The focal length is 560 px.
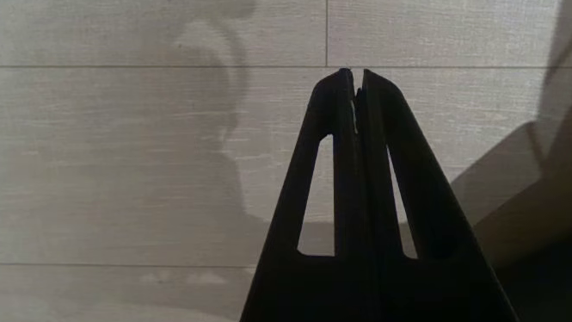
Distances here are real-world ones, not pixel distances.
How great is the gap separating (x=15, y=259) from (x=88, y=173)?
12.5 centimetres

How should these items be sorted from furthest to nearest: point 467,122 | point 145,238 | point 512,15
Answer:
point 145,238, point 467,122, point 512,15

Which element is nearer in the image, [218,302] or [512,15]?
[512,15]

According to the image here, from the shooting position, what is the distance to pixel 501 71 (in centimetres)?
43.2

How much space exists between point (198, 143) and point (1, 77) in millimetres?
168

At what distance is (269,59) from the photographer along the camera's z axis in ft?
1.436

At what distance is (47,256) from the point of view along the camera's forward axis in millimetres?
540

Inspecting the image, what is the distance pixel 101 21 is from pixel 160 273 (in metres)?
0.241

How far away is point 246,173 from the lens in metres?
0.486

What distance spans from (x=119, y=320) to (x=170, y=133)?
216mm

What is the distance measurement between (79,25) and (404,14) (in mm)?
252

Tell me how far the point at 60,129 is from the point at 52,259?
13.8 cm

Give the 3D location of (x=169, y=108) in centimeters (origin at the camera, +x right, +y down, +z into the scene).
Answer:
(-9.5, -4.5, 46.2)

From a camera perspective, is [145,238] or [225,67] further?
[145,238]

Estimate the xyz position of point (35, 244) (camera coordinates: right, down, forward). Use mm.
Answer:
(-232, 77, 535)

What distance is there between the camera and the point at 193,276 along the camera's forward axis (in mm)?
541

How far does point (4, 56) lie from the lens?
449mm

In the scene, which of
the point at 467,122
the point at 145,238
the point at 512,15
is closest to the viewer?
the point at 512,15

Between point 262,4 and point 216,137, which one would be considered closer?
point 262,4

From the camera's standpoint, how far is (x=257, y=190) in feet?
1.624

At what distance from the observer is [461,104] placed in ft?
1.467

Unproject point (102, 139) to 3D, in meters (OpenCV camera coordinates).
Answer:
(-0.154, -0.020, 0.479)

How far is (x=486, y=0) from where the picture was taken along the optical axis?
40.6 centimetres
